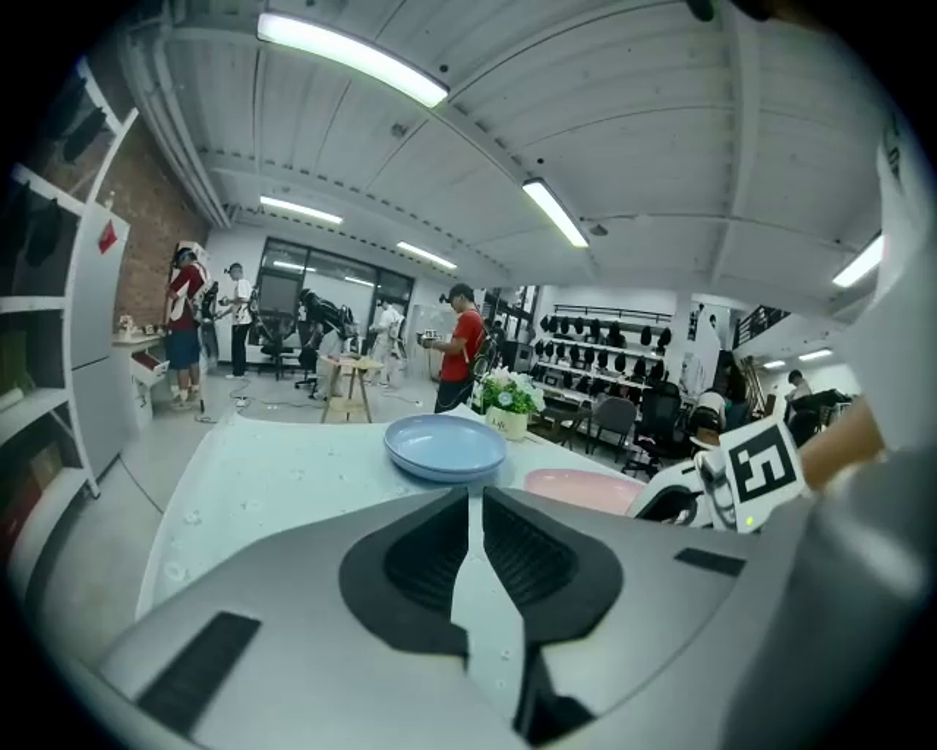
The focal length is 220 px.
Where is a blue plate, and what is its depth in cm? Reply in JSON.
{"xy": [454, 448], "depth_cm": 47.0}
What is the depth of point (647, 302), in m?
6.976
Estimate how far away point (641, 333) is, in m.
2.571
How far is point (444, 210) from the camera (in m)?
2.750
